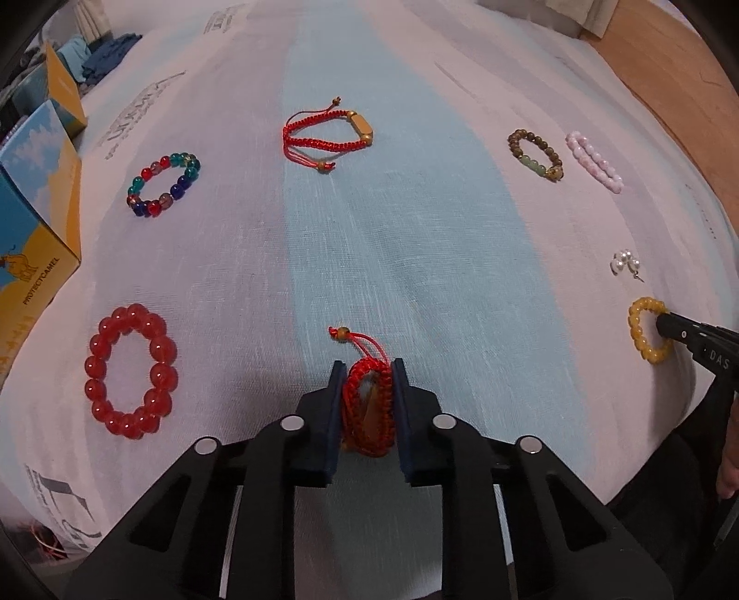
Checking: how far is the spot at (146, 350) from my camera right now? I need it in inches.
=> I'd say 4.6 inches.
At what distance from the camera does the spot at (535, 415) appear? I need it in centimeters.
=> It's 12.1 centimeters away.
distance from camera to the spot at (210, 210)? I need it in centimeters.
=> The spot at (210, 210) sits about 14.9 centimeters away.
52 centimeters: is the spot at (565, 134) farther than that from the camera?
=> no
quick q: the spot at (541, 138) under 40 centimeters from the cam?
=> yes
